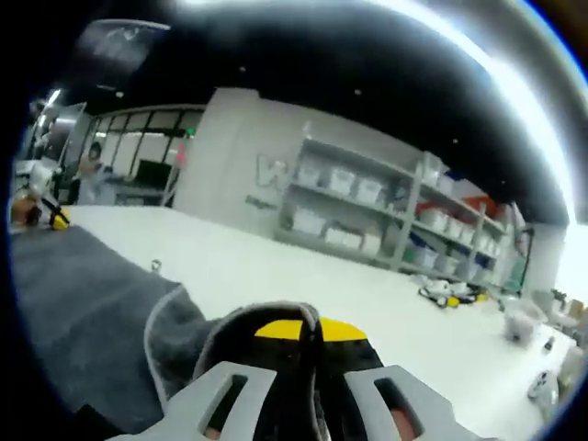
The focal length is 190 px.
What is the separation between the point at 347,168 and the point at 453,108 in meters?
1.796

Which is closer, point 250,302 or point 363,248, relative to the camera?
point 250,302

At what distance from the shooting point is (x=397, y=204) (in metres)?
2.731

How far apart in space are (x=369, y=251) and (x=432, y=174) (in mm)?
1390

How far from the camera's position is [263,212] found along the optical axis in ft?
8.819

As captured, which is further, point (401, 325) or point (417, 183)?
point (417, 183)

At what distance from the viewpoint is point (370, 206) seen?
6.835 feet

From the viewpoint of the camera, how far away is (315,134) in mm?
2666

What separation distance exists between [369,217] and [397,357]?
104.15 inches

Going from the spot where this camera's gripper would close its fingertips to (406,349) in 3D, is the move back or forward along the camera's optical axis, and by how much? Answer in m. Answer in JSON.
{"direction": "forward", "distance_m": 0.146}

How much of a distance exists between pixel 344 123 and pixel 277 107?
108.7 centimetres

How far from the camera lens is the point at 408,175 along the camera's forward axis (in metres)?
2.109

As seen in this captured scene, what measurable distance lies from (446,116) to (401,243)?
73.72 inches

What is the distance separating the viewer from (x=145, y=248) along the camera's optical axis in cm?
36.2

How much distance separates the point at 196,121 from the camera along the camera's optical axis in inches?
115.00

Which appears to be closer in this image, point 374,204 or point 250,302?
point 250,302

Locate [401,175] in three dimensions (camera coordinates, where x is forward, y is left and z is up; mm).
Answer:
(2222, -1203, 687)

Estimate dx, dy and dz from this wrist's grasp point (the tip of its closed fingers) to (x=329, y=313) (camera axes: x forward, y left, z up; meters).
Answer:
(0.249, -0.036, -0.121)

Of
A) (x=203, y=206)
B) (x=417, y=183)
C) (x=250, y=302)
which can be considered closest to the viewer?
(x=250, y=302)

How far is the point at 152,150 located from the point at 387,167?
435.8 cm

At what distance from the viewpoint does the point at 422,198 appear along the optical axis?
2.722 m

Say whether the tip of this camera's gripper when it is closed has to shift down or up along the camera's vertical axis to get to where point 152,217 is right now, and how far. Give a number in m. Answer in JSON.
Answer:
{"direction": "up", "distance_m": 0.107}

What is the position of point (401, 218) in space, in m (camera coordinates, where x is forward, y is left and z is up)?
(2.126, -1.131, 0.127)

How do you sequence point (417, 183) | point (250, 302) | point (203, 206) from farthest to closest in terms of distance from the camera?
point (203, 206) → point (417, 183) → point (250, 302)

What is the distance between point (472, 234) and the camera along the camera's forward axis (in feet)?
7.521

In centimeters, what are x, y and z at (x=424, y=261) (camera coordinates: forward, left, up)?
(234.6, -163.3, -45.3)

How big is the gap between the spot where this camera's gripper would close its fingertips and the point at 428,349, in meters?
0.325
